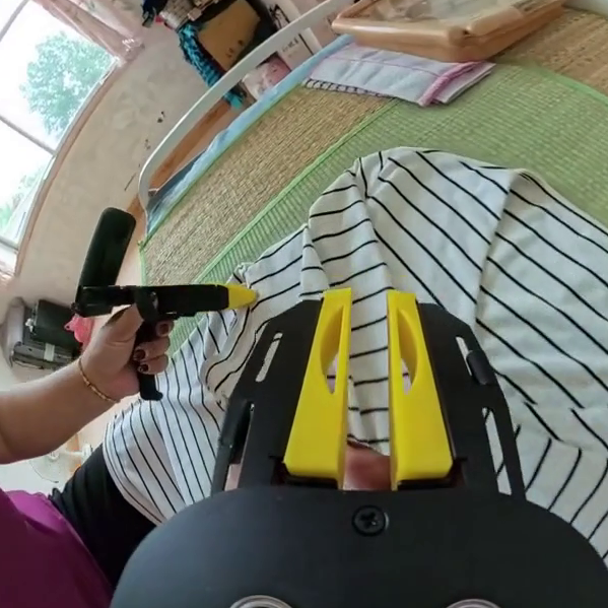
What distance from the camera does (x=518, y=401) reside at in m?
0.17

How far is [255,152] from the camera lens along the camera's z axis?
0.53m

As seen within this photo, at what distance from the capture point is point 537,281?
7.36 inches

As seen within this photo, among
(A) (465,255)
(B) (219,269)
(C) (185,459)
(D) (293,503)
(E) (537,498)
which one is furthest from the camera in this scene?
(B) (219,269)

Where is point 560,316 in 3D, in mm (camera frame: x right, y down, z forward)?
(205, 11, 166)

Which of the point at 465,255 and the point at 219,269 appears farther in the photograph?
the point at 219,269

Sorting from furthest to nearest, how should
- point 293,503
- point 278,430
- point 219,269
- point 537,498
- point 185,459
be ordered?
point 219,269
point 185,459
point 537,498
point 278,430
point 293,503

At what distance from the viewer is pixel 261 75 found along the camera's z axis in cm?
159.6

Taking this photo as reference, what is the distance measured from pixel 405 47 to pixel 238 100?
2.09 meters

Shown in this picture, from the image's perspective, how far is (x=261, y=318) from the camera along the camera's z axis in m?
0.35

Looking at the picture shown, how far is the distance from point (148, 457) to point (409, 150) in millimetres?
610

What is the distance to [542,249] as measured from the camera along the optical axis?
19.0 centimetres

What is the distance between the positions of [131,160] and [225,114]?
1043 millimetres

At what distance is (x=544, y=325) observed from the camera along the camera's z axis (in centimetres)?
17.4

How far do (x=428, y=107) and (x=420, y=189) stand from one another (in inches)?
6.29

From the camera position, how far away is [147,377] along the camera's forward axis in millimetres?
289

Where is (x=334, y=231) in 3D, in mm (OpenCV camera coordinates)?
(34, -83, 322)

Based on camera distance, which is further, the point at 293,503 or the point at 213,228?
the point at 213,228

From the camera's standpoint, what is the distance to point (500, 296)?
205 millimetres

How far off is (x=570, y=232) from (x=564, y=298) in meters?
0.07

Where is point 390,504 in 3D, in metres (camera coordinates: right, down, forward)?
(0.015, 0.039, 0.045)

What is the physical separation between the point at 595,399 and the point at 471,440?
0.651 feet

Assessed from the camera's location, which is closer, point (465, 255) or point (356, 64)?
point (465, 255)
